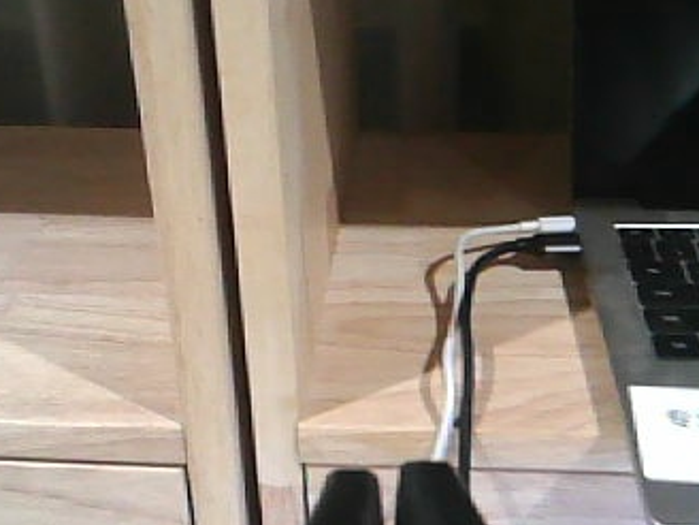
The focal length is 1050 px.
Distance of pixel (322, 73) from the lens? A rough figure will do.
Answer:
45 centimeters
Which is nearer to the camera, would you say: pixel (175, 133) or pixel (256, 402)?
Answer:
Pixel (175, 133)
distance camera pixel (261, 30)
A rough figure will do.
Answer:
32 centimeters
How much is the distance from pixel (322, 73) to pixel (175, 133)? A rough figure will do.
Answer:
14 centimeters
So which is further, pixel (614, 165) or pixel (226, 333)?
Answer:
Pixel (614, 165)
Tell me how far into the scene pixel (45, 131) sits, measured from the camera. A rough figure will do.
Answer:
66 centimeters
